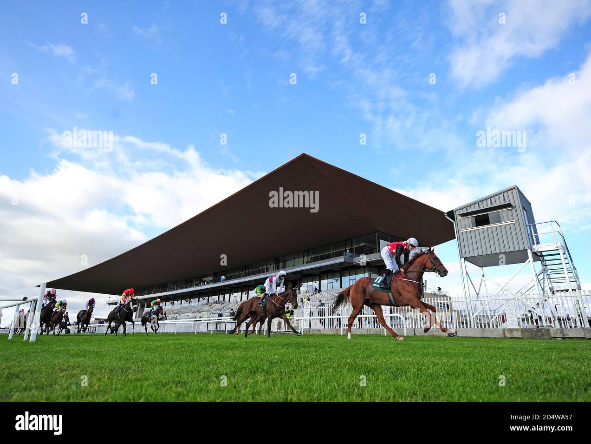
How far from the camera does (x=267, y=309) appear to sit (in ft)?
38.8

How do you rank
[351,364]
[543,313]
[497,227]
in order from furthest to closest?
[497,227], [543,313], [351,364]

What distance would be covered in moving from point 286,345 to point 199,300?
50374mm

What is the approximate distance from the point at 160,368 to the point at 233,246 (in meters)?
35.3

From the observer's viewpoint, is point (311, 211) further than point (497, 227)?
Yes

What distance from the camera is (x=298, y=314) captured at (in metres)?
21.0

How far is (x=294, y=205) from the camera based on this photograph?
88.8 ft

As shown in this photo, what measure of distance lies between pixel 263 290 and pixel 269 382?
467 inches

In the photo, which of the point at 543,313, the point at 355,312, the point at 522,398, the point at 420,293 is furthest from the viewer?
the point at 543,313

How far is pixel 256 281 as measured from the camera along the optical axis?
4363cm

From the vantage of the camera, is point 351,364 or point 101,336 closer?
point 351,364

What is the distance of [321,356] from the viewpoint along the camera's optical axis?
4392 mm

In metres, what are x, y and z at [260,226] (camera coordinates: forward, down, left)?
(32.08, 0.42, 3.43)

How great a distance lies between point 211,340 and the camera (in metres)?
10.1

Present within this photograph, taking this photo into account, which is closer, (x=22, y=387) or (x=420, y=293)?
(x=22, y=387)

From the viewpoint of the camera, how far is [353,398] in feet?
6.52

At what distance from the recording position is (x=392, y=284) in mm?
8974

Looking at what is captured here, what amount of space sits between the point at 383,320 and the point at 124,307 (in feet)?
38.8

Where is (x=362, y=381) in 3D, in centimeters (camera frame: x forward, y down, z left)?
(253, 123, -52)

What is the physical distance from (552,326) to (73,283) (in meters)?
68.7

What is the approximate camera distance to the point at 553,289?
2003cm

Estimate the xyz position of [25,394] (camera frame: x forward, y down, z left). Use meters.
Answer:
(2.02, 1.07, 1.68)

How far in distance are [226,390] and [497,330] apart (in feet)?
42.1
